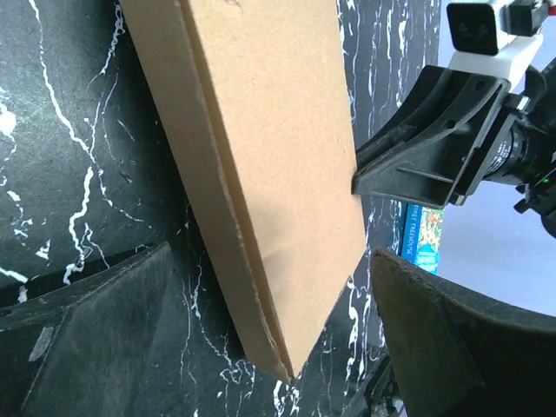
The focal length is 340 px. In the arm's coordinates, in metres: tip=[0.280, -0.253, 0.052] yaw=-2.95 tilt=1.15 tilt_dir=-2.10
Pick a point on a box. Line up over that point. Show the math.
Box: at (246, 77)
Spot straight below the gripper: (258, 252)
Error right in the picture ≈ -0.009 m
Error up in the picture ≈ 0.073 m
Picture right, in the arm's axes = (cos(yaw), sin(yaw)) = (cos(-2.95), sin(-2.95)) = (-0.982, -0.190)
Picture up, in the arm's axes = (-sin(yaw), cos(yaw)) = (0.190, -0.982)
Move = error right * picture right + error up * picture up = -0.009 * (-0.982, -0.190) + 0.073 * (0.190, -0.982) = (0.023, -0.070) m
Target = tip + move = (0.280, -0.253) + (0.023, -0.070) = (0.303, -0.323) m
Length of the move = sqrt(0.023^2 + (-0.070)^2) = 0.074 m
Lined up to begin with (within 0.02 m)? 0.074 >= 0.02, so no
